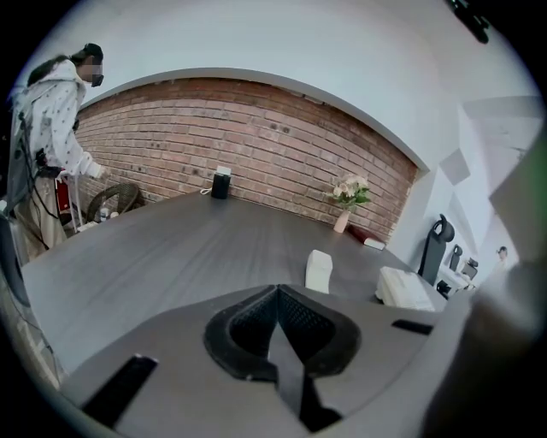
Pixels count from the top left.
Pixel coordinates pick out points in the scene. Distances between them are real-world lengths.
Q: How much distance lies between the point at 205,263 and the point at 234,111, point to point? Roughly is fine. Use a full sentence.
A: As the crow flies, the point at 205,263 to the point at 234,111 is 0.79m.
Q: Any idea how far the point at 303,237 is from the point at 311,263? Roughly is fine. Use a full sentence.
A: The estimated distance from the point at 311,263 to the point at 303,237 is 0.22m.
Q: From the camera's point of view, is the point at 252,110 or the point at 303,237 farther away? Use a full sentence.
A: For the point at 303,237 versus the point at 252,110, the deeper object is the point at 252,110.
Q: Say the depth of the point at 234,111. Roughly is fine. Use a full sentence.
A: Along the camera's viewing axis, the point at 234,111 is 0.58m out.
